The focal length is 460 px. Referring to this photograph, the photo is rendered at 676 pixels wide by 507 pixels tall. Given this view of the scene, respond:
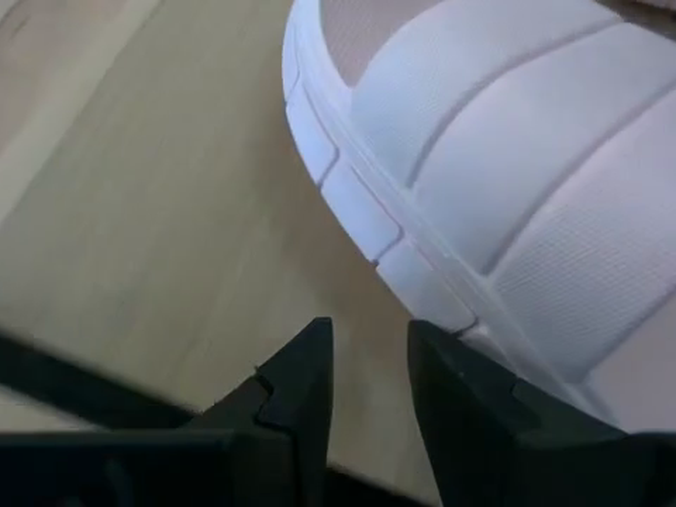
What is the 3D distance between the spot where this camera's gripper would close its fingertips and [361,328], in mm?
191

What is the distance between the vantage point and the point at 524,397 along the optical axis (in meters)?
0.067

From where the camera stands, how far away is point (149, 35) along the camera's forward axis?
325 mm

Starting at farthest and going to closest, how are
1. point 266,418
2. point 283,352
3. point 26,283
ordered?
point 26,283
point 283,352
point 266,418

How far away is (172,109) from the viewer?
312 millimetres

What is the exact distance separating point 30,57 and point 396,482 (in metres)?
0.366

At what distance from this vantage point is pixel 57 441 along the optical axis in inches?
1.35

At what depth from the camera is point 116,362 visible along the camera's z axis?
10.30 inches

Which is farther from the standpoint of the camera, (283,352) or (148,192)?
(148,192)

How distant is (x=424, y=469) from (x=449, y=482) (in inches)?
8.86

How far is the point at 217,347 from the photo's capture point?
0.905 ft

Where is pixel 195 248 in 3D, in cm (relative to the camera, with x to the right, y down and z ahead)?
(-9.1, -0.3, 29.0)

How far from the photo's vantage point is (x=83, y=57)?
310 mm

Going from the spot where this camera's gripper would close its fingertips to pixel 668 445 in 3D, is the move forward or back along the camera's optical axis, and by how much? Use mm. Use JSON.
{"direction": "back", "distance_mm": 75}

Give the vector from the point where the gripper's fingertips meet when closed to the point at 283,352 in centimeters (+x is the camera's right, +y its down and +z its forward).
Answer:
(-1.8, -0.2, -2.5)

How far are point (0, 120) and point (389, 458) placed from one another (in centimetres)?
32.6

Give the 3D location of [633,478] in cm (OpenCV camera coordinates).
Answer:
(2.5, 1.9, 3.9)

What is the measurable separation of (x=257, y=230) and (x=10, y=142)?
165 millimetres

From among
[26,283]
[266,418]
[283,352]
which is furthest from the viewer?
[26,283]

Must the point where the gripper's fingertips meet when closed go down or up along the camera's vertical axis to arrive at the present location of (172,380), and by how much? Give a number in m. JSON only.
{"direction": "down", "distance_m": 0.055}

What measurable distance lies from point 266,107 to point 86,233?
148mm

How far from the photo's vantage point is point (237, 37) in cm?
33.9

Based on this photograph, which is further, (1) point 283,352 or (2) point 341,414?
(2) point 341,414

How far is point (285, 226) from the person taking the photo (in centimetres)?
30.6

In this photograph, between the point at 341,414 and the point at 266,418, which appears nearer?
the point at 266,418

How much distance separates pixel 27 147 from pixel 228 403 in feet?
0.983

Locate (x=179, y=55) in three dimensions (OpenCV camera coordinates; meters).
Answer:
(-0.114, -0.142, 0.325)
